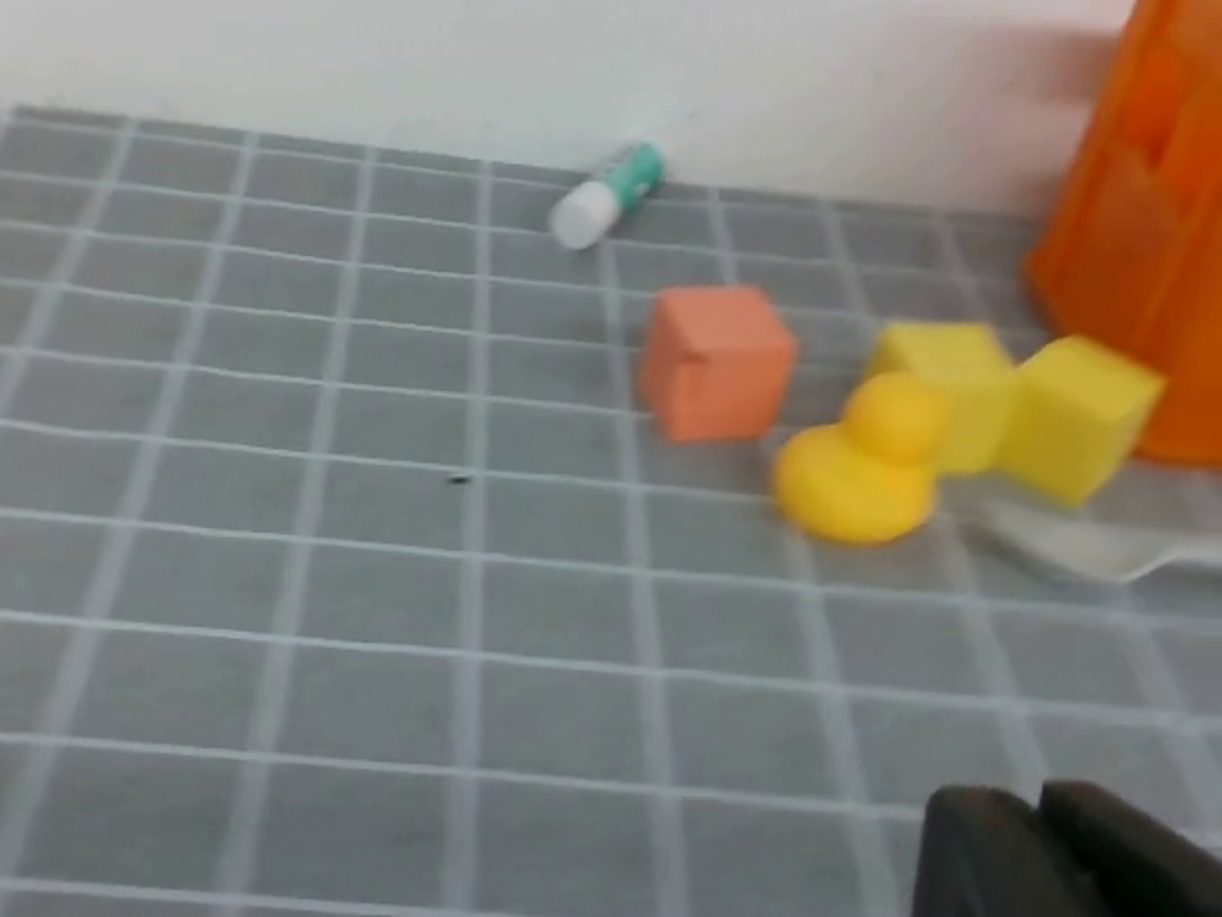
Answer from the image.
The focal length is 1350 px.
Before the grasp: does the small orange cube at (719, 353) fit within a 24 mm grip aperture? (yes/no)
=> No
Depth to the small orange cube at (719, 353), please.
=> 42.7 cm
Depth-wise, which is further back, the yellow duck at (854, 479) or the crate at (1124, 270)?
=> The crate
